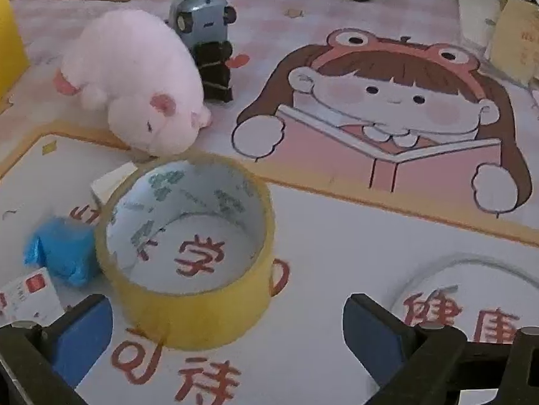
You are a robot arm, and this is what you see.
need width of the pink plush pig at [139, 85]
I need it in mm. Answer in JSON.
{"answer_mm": 70}
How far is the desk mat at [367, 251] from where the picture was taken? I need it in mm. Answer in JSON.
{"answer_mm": 236}
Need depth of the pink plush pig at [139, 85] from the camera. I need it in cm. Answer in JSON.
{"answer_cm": 26.8}
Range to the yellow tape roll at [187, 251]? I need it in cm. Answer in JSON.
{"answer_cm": 24.8}
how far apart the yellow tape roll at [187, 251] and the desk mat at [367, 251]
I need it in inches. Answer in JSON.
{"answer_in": 3.8}
